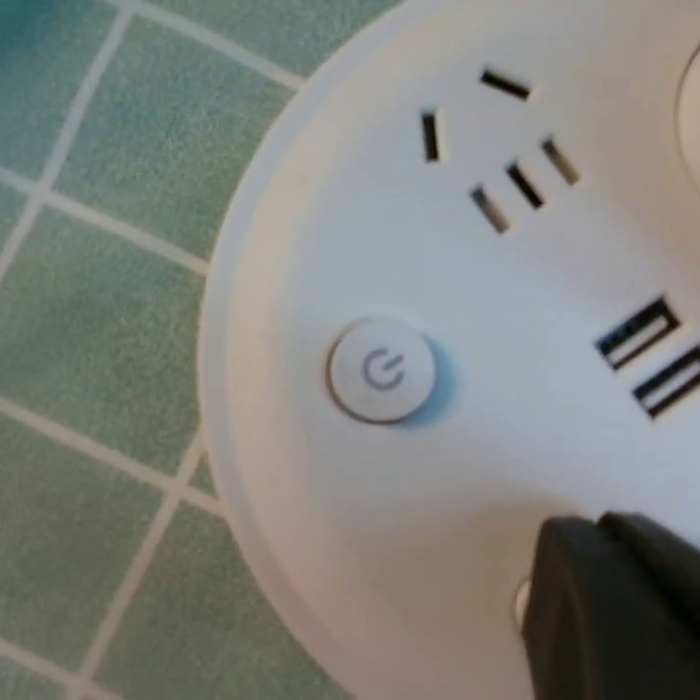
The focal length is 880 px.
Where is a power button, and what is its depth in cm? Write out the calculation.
Location: (380, 370)
Edge pixels: (328, 370), (436, 370)
Apparent size = 436 − 328 = 108 px
Real size ≈ 1.5 cm
Distance from the camera = focal length × real size / apparent size = 880 × 1.5 / 108 = 12.2 cm
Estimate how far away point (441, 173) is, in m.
0.129
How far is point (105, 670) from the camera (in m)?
0.157
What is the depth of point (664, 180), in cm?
12.8
